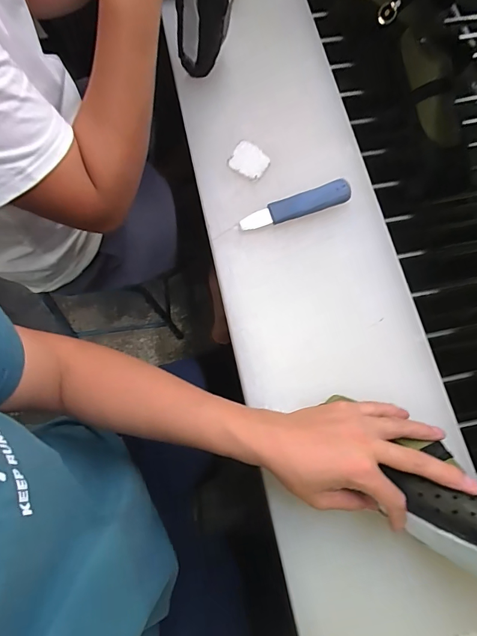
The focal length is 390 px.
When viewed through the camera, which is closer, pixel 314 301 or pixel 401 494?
pixel 401 494

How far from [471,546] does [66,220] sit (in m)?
0.53

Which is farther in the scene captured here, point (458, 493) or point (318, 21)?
point (318, 21)

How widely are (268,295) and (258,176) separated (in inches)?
6.88

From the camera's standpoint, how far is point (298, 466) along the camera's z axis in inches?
13.67

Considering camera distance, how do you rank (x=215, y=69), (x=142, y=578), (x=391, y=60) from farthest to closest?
(x=391, y=60)
(x=215, y=69)
(x=142, y=578)

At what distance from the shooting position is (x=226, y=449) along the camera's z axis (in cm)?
37.1

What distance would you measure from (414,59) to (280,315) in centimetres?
47.9

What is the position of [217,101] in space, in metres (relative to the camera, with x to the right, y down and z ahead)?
(-0.030, -0.317, 0.583)

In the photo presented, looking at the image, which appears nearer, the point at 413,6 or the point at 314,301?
the point at 314,301

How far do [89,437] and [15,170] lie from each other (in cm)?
34.0

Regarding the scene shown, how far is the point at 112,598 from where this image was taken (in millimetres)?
269

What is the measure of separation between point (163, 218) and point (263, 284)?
12.12 inches

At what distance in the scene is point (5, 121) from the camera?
0.35 metres

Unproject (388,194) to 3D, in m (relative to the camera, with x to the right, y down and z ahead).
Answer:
(0.241, -0.197, 0.634)

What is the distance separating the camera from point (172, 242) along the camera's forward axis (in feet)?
2.43

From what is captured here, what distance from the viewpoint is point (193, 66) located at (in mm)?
576

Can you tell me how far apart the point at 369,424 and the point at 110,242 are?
48.8cm

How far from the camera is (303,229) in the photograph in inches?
20.78

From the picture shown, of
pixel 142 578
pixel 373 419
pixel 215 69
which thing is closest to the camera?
pixel 142 578

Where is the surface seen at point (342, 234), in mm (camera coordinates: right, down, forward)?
(139, -111, 526)

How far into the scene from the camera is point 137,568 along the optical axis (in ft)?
1.05

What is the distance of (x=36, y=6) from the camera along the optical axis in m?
0.62
